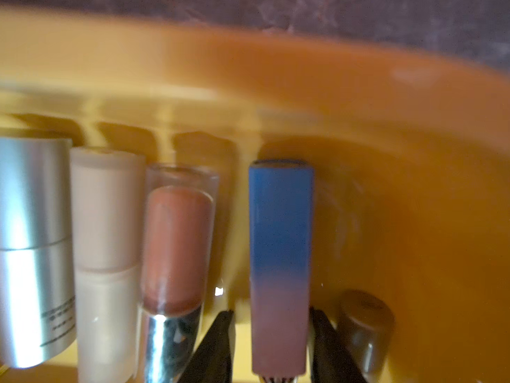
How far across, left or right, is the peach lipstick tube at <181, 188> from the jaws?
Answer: left by 2.7 cm
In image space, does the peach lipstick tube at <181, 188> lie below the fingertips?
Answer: no
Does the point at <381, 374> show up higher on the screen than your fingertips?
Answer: no
